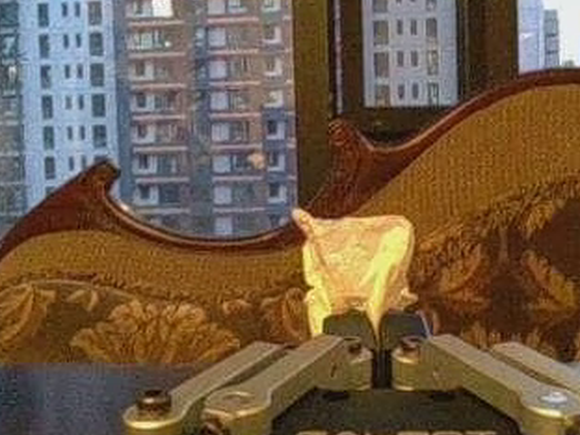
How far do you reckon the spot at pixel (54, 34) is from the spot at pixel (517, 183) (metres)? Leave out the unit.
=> 1.48
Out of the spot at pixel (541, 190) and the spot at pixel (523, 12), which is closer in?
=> spot at pixel (541, 190)
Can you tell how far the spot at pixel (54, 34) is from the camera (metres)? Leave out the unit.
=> 2.18
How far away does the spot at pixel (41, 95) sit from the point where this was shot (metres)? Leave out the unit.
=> 2.21
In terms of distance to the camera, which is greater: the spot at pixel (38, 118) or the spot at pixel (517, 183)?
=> spot at pixel (38, 118)
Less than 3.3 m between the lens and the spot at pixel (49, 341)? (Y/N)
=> Y
